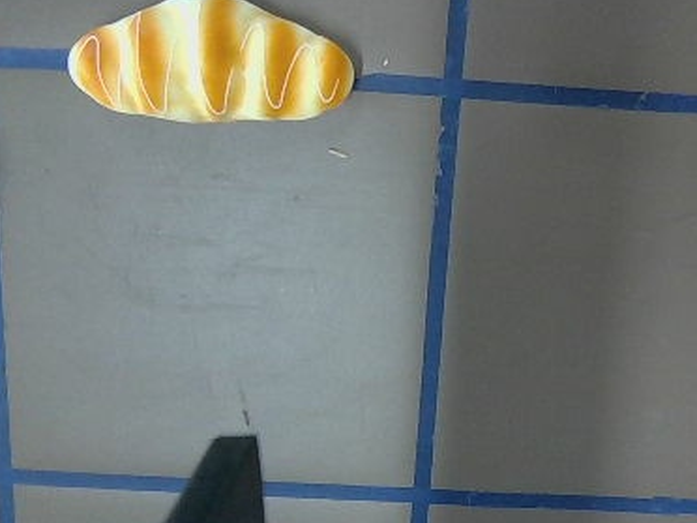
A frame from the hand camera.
The camera sees point column 377, row 141 at a depth of 46.1 cm.
In terms of distance to the camera, between point column 135, row 353 and point column 102, row 49 the larger belongs to point column 135, row 353.
The distance from the camera to point column 474, row 177 comes out to 46.1 cm.
The direct distance between point column 377, row 141 and point column 102, row 49 works out to 14.0 cm.
The distance from the camera to point column 358, row 417 is 50.6 cm.
From the viewpoint of this photo, point column 237, row 105 is 43.3 cm away.
The distance between the lens and point column 105, row 132 is 47.3 cm.
